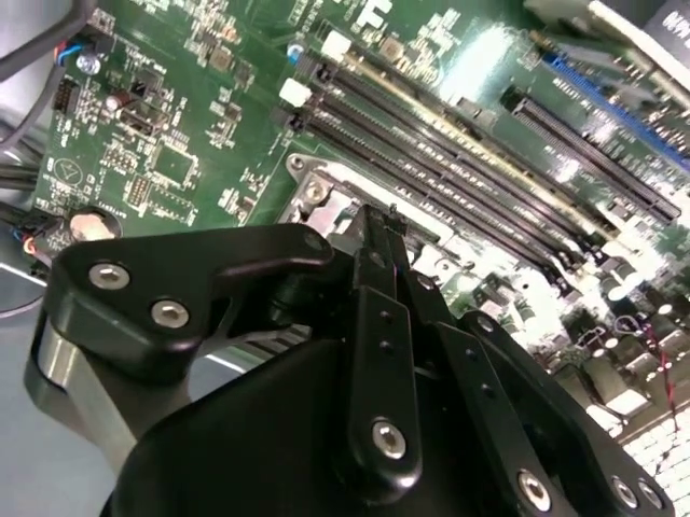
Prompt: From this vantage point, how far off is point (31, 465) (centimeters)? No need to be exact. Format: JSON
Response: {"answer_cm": 27}

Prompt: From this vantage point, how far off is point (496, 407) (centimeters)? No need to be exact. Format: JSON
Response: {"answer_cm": 8}

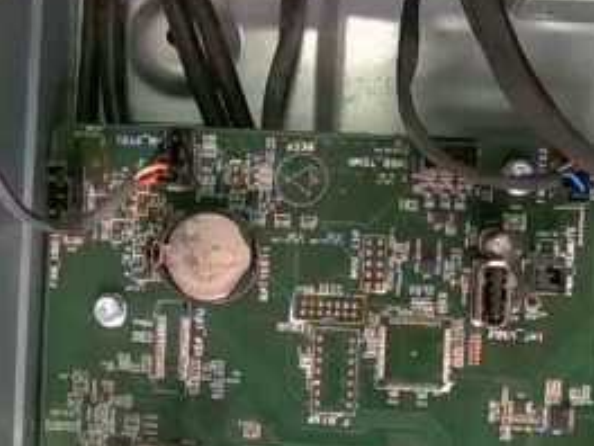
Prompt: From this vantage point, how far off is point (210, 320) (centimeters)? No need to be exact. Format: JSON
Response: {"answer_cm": 21}

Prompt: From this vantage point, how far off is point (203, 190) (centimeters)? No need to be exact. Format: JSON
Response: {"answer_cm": 21}

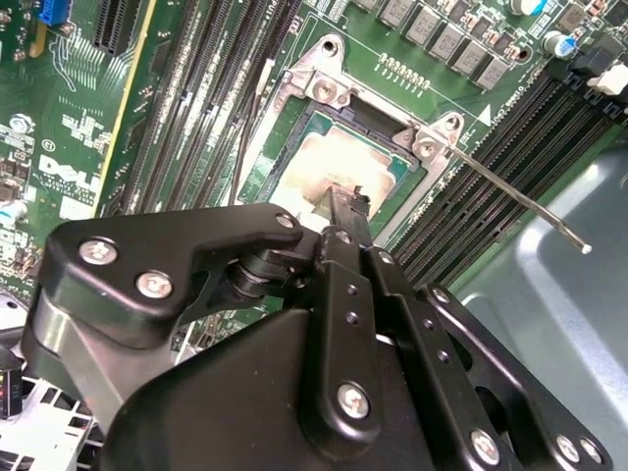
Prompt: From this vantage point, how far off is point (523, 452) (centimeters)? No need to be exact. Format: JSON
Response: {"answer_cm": 8}

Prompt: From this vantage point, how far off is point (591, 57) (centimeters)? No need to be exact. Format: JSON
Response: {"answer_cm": 12}

